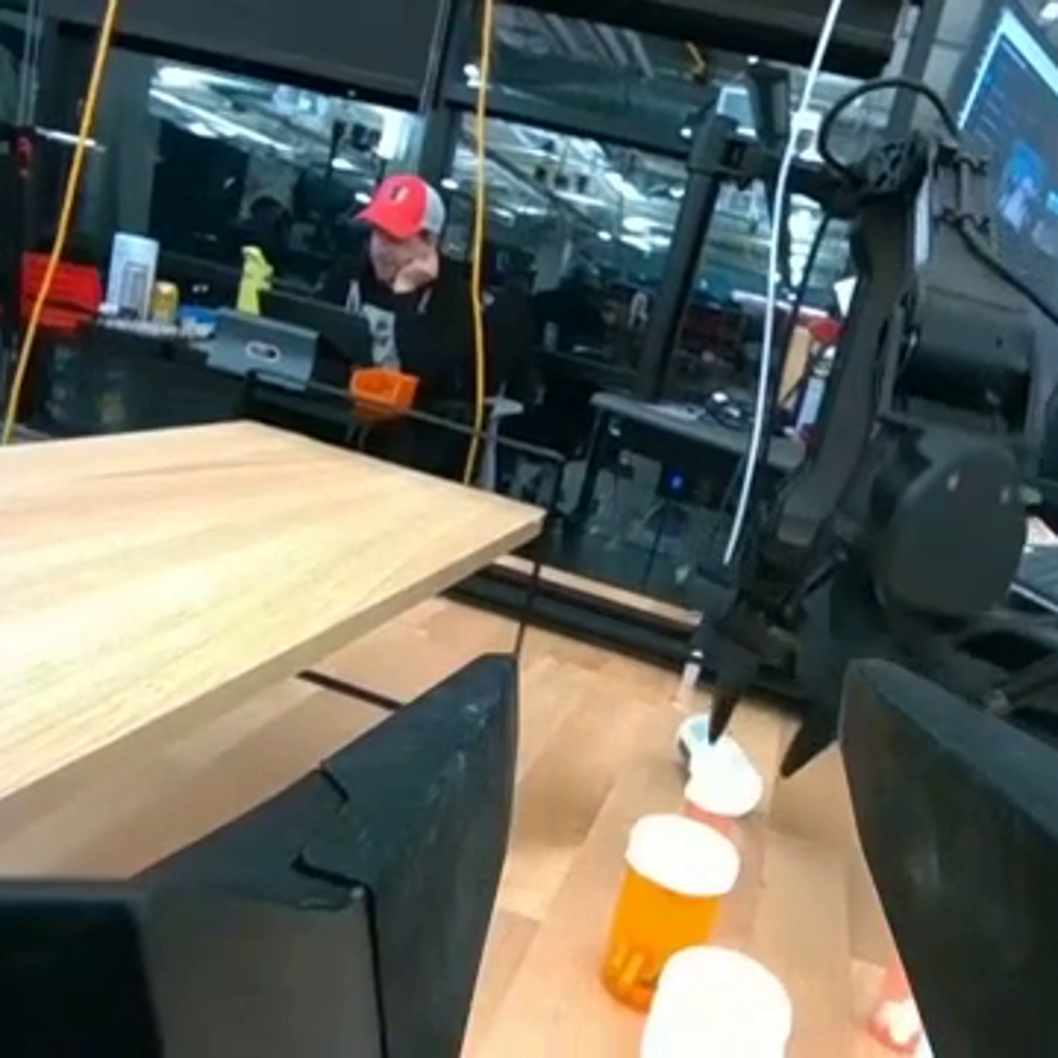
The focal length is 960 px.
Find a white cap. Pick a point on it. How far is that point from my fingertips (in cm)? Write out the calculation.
Where the fingertips would meet: pixel (686, 705), depth ≈ 11.0 cm
White cap: pixel (724, 1003), depth ≈ 27.7 cm
Forward = object depth - fingertip depth = 27.7 - 11.0 = 16.7 cm
Right of the fingertips ≈ 2.7 cm
Down from the fingertips ≈ 11.7 cm
Straight-line distance = sqrt(forward^2 + right^2 + down^2) = sqrt(16.7^2 + 2.7^2 + 11.7^2) = 20.6 cm
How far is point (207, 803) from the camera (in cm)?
44.5
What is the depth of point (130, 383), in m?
2.214
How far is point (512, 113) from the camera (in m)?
3.107
